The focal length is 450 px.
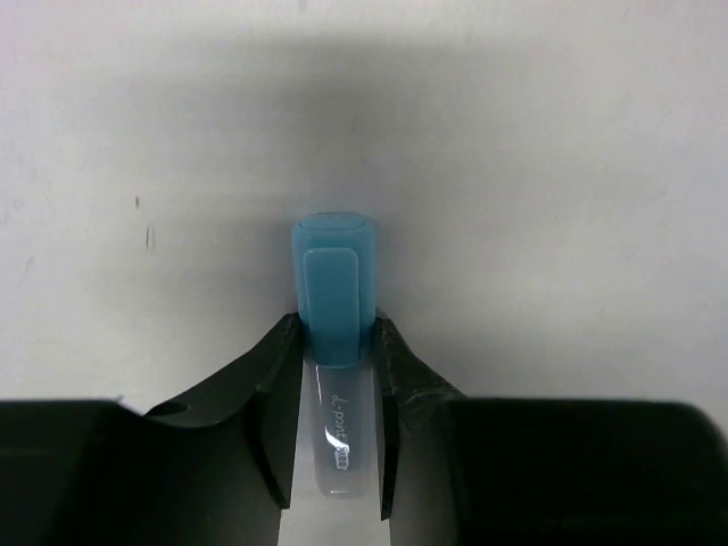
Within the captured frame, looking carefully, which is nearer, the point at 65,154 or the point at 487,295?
the point at 65,154

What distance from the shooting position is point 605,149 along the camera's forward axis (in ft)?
0.41

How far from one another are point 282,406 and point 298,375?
0.084 ft

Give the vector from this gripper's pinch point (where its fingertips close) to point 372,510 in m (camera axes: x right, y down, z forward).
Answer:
(0.013, 0.090, 0.054)

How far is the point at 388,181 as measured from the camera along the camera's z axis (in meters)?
0.13

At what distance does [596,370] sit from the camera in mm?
164

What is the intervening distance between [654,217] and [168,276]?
0.494 feet

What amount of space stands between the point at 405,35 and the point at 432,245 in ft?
0.19

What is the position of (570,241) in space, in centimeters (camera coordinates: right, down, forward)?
(6.6, -1.1, 13.7)

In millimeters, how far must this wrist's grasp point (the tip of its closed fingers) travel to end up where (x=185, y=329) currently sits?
52

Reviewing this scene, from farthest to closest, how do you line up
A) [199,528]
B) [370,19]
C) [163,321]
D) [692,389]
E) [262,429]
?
[692,389], [163,321], [370,19], [262,429], [199,528]

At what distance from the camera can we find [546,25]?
108mm

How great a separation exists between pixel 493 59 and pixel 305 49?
0.05 metres

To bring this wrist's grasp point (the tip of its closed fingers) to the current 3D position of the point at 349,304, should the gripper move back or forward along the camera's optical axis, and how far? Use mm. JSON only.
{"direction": "back", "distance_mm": 21}

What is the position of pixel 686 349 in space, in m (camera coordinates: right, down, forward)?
(0.120, 0.026, 0.160)

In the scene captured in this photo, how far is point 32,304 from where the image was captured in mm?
145

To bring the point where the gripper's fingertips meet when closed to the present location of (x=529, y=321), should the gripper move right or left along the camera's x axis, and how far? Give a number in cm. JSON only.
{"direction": "right", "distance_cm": 6.5}

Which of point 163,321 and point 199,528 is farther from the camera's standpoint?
point 163,321

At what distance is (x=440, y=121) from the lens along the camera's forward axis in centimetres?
11.9

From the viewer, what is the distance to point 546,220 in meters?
0.13

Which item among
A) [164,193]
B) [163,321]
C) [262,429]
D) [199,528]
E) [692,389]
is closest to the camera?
[199,528]

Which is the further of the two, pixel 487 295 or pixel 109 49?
pixel 487 295

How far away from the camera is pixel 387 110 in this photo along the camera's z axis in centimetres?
11.7

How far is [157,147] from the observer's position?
12.1 centimetres

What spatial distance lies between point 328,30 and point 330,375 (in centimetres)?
9.8

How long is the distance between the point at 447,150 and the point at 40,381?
162mm

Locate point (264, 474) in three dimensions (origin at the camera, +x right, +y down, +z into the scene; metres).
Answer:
(-0.017, 0.037, 0.083)
